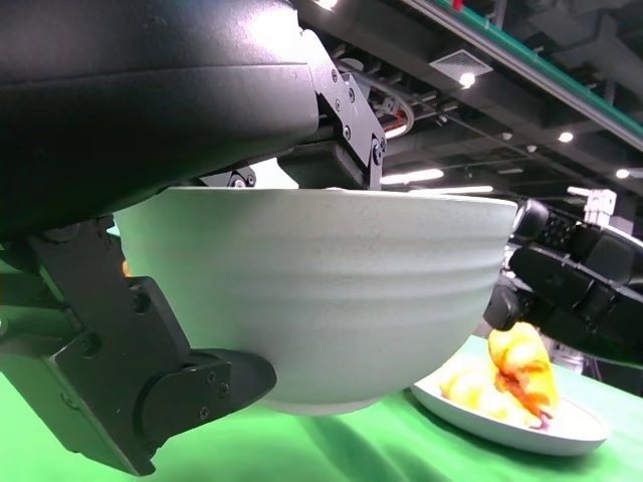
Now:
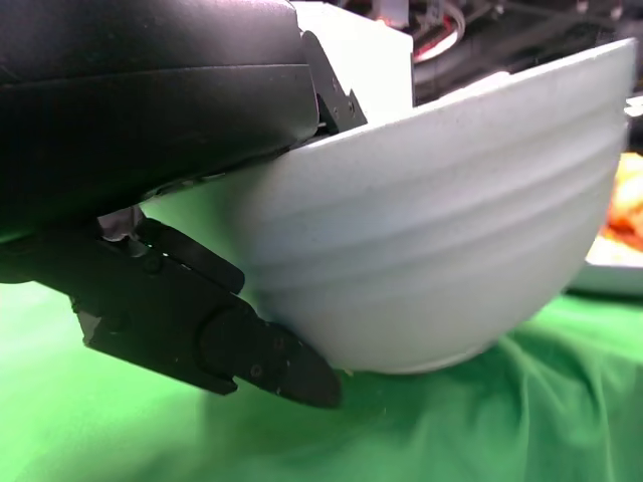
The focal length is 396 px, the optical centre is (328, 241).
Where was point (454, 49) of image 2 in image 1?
[401, 139]
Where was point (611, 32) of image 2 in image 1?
[525, 162]
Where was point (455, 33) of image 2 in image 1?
[404, 126]
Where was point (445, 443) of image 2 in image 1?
out of view
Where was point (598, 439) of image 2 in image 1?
out of view
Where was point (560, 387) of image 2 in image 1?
out of view
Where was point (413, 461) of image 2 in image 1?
out of view
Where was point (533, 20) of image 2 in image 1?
[469, 135]
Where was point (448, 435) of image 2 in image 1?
out of view
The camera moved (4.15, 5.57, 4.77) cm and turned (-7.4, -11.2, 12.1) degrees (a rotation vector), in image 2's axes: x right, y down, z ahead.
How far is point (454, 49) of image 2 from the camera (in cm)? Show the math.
Same point in image 1: (401, 139)
Lens distortion: small
With the camera's turn undone = (401, 139) rotated by (7.4, 11.2, -12.1) degrees = (458, 52)
Shift in x = 458 − 454 = 4 px, too small to triangulate
Depth by eye ≈ 564.2 cm
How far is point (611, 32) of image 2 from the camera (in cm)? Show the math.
Same point in image 1: (525, 162)
Lens distortion: small
With the camera's turn undone = (525, 162) rotated by (7.4, 11.2, -12.1) degrees = (613, 37)
Shift in y = 37 − 32 = 5 px, too small to triangulate
Depth by eye ≈ 493.5 cm
